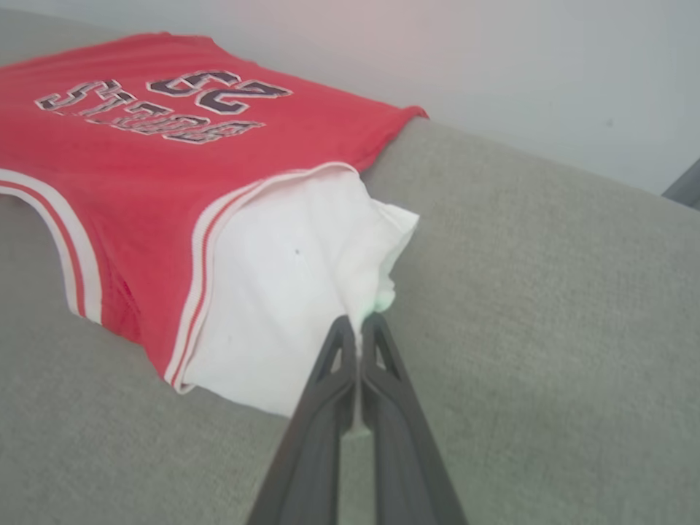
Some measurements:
(1) Distance between the pale wall @ (502, 65) and point (646, 138) please
Answer in inches.
Solution: 7.0
(2) Camera distance of the pale wall @ (502, 65), in inches?
Solution: 15.2
(3) Give an estimate of the distance between point (698, 150) and point (517, 208). Answer in inches.
Solution: 11.2
(4) What depth would a depth sensor at the camera report for point (595, 455), in inches?
Solution: 7.2
(5) Report the point-to-point distance between point (146, 68) and point (419, 36). Answer in inches.
Solution: 11.2
(6) Tell me: point (487, 289) or point (517, 208), which is nearer the camera?
Solution: point (487, 289)
